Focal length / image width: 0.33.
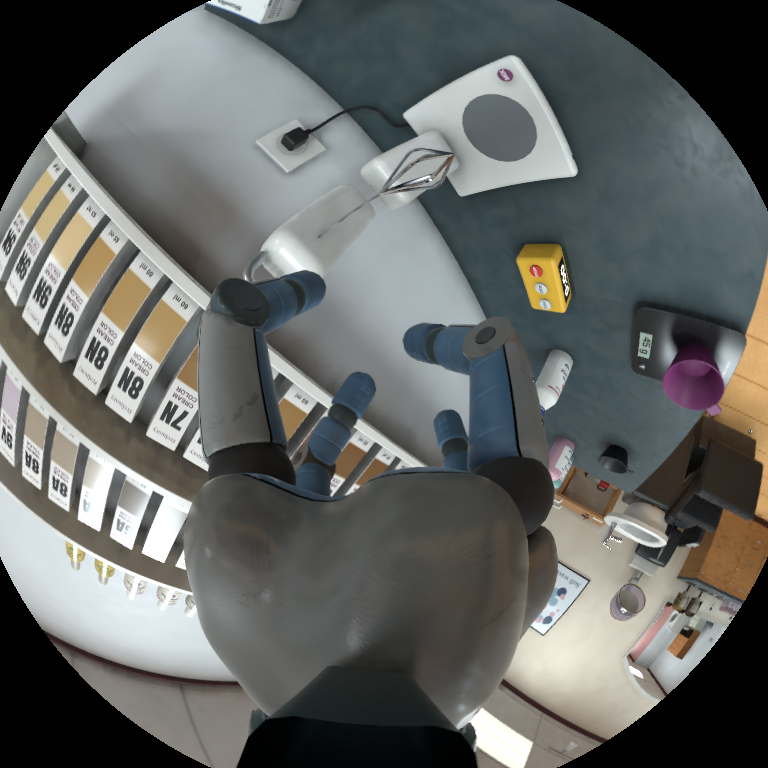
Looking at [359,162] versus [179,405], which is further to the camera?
[359,162]

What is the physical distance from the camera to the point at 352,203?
22.6cm

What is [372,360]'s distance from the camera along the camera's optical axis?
1.488ft

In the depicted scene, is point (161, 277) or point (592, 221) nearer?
point (161, 277)

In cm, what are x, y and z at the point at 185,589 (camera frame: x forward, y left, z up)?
(23.3, 34.0, -35.2)

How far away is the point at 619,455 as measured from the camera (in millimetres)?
523

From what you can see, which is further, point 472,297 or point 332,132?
point 472,297

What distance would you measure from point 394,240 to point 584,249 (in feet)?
1.061

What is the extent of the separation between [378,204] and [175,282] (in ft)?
1.141

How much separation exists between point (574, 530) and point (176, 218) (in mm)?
3694

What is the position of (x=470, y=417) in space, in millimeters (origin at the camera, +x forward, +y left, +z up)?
(70, -25, -10)

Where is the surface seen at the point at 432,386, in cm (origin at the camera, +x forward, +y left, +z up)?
(56.0, -10.8, -0.6)

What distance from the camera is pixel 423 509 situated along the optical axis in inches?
1.18

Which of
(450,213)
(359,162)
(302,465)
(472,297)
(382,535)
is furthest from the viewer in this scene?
(472,297)

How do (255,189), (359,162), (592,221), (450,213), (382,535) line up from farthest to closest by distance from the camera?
1. (450,213)
2. (359,162)
3. (255,189)
4. (592,221)
5. (382,535)

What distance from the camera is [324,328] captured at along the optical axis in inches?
15.23

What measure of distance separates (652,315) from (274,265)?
19.87 inches

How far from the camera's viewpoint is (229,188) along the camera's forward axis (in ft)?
0.771

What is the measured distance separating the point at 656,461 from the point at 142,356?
1141 millimetres

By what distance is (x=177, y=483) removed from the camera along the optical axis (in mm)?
232

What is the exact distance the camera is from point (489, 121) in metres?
0.170

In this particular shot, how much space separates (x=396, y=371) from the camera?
1.610ft

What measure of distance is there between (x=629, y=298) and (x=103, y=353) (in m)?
0.701
